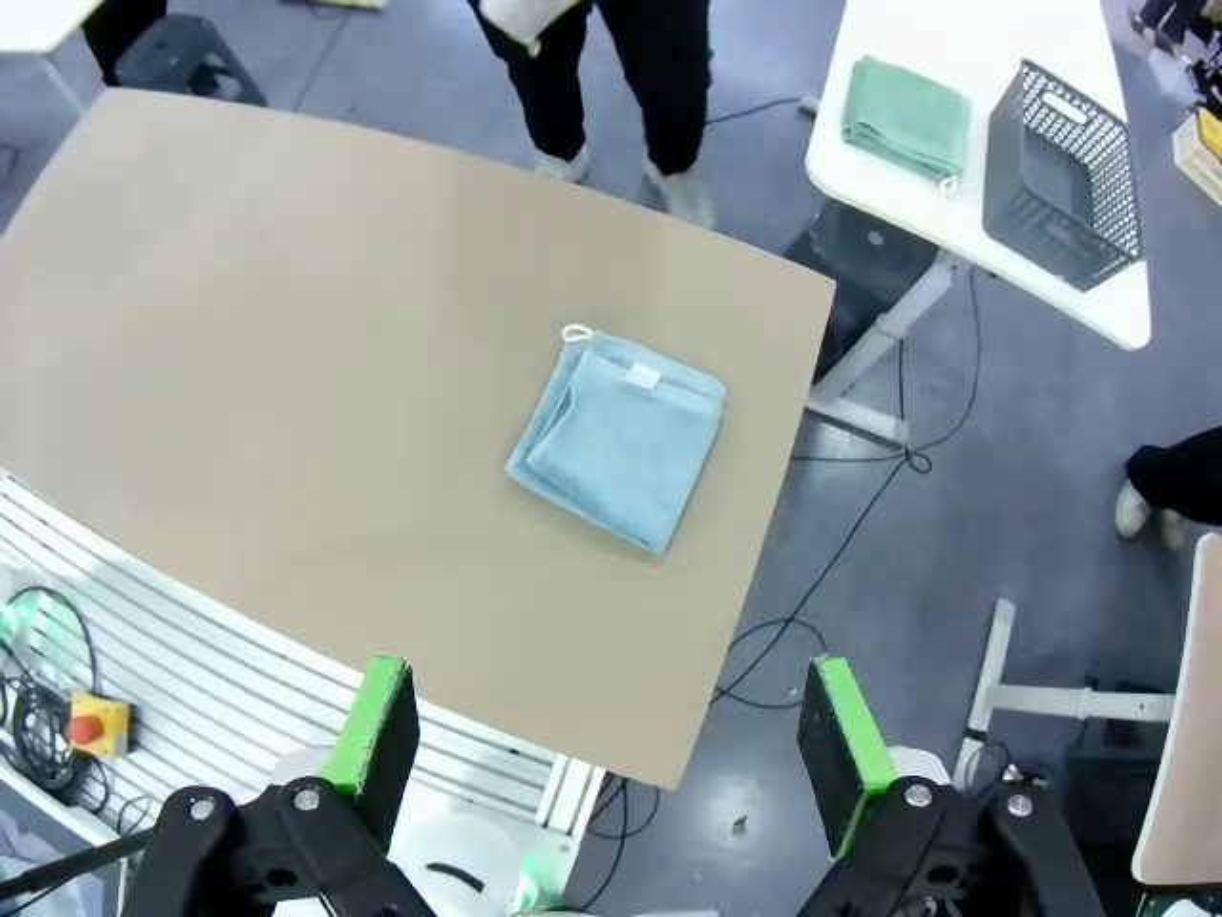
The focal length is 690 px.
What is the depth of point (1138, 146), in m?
2.104
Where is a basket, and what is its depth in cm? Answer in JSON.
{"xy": [1058, 170], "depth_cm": 87.5}
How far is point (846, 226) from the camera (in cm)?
133.7
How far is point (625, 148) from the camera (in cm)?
184.9
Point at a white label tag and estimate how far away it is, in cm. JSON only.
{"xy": [642, 377], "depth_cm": 71.1}
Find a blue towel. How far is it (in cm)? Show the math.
Position in the image: (617, 440)
Endpoints: (540, 402), (699, 472)
Size in the image = sqrt((699 - 540)^2 + (472 - 402)^2) = 174 px
Real size ≈ 17.7 cm
Depth = focal length * real size / size in the image = 690 * 17.7 / 174 = 70.2 cm
